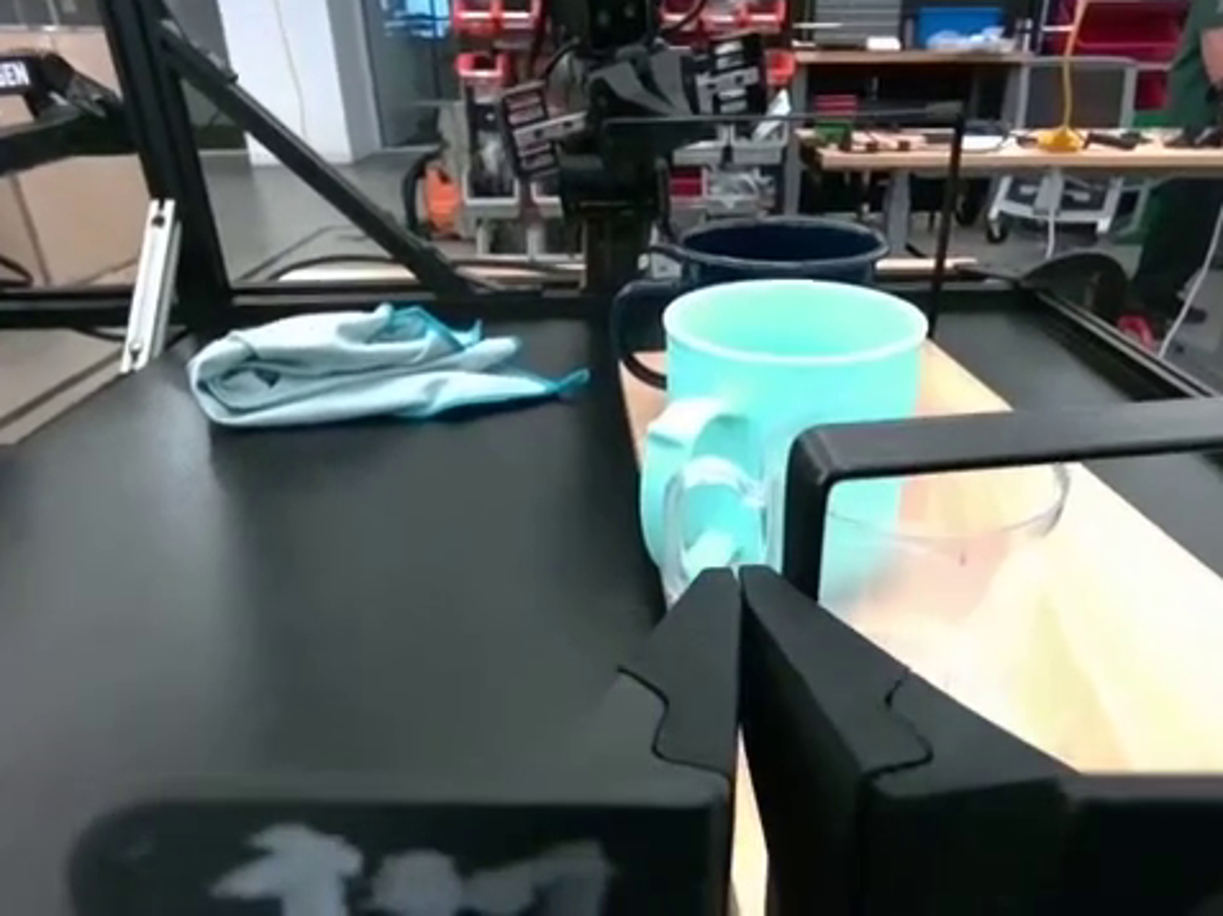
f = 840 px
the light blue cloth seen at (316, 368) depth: 54.2cm.
